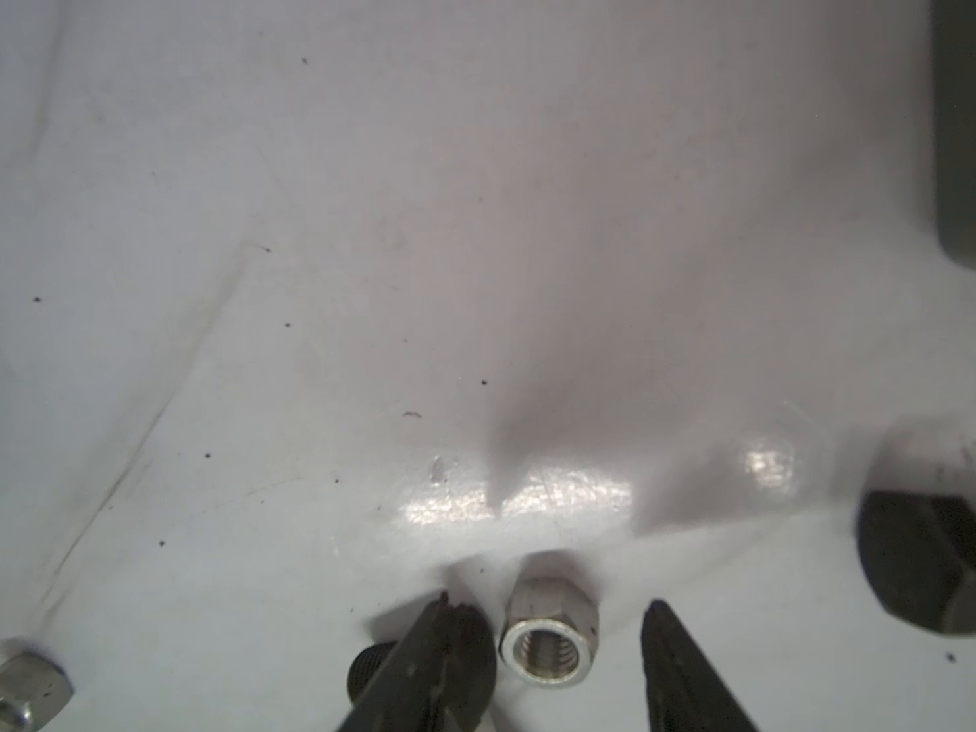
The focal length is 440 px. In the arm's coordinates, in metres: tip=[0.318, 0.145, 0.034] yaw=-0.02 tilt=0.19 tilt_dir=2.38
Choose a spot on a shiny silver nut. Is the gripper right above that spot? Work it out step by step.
Shiny silver nut: at (548, 643)
Going straight down, the gripper lands at: (550, 548)
Offset right in the image ≈ 0.000 m
Offset up in the image ≈ -0.023 m
Image right, in the arm's axes = (cos(yaw), sin(yaw)) = (cos(-0.02), sin(-0.02)) = (1.000, -0.020)
Image up, in the arm's axes = (-sin(yaw), cos(yaw)) = (0.020, 1.000)
Move = offset right * image right + offset up * image up = 0.000 * (1.000, -0.020) + (-0.023) * (0.020, 1.000) = (0.000, -0.023) m
Goal = tip + move = (0.318, 0.145) + (0.000, -0.023) = (0.318, 0.122) m
Length of the move = sqrt(0.000^2 + (-0.023)^2) = 0.023 m
Lined up (within 0.02 m)? 0.023 >= 0.02, so no
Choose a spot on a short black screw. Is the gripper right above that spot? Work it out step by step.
Short black screw: at (953, 561)
Going straight down, the gripper lands at: (550, 548)
Offset right in the image ≈ 0.075 m
Offset up in the image ≈ 0.023 m (as if seen from straight overhead; perspective puts the point's pixel below the landing spot)
Image right, in the arm's axes = (cos(yaw), sin(yaw)) = (cos(-0.02), sin(-0.02)) = (1.000, -0.020)
Image up, in the arm's axes = (-sin(yaw), cos(yaw)) = (0.020, 1.000)
Move = offset right * image right + offset up * image up = 0.075 * (1.000, -0.020) + 0.023 * (0.020, 1.000) = (0.075, 0.021) m
Goal = tip + move = (0.318, 0.145) + (0.075, 0.021) = (0.393, 0.166) m
Length of the move = sqrt(0.075^2 + 0.021^2) = 0.078 m
Lined up (within 0.02 m)? 0.078 >= 0.02, so no
